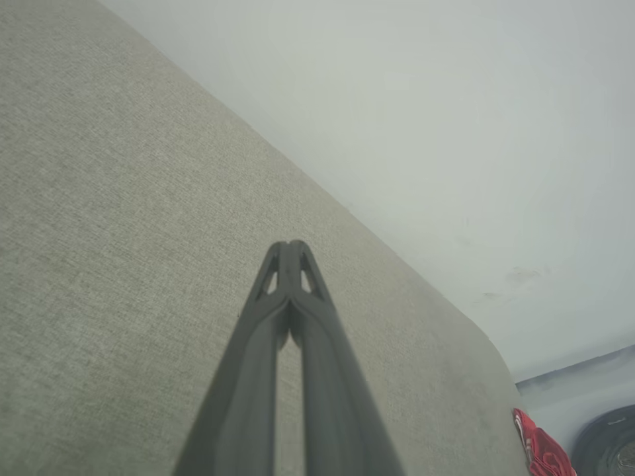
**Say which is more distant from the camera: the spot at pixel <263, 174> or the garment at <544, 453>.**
The more distant is the garment at <544, 453>.

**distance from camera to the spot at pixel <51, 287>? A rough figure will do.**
Approximately 15 cm.

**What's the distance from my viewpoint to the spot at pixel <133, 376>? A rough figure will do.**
Maybe 16 cm.

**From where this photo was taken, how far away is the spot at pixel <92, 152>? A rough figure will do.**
That's 21 cm.

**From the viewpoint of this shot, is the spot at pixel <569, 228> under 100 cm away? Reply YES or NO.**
YES

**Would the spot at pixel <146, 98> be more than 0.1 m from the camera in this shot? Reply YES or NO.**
YES

